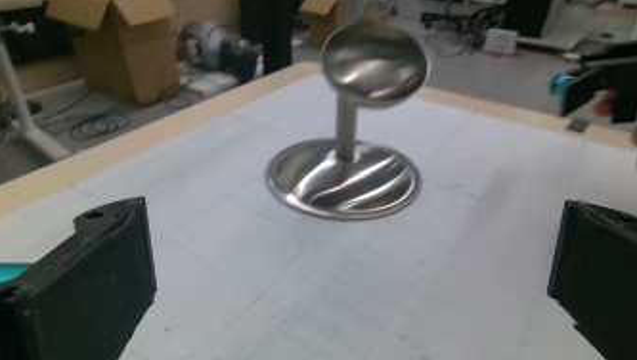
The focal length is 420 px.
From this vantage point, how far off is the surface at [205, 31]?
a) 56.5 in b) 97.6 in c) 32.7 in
b)
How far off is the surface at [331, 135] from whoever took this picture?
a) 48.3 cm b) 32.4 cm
a)
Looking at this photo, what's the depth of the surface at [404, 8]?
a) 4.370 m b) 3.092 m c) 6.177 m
a)
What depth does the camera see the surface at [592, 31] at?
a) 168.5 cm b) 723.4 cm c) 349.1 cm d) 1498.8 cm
c)
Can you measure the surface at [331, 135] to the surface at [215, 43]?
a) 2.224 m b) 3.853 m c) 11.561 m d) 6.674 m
a)
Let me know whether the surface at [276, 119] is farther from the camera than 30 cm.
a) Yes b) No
a)
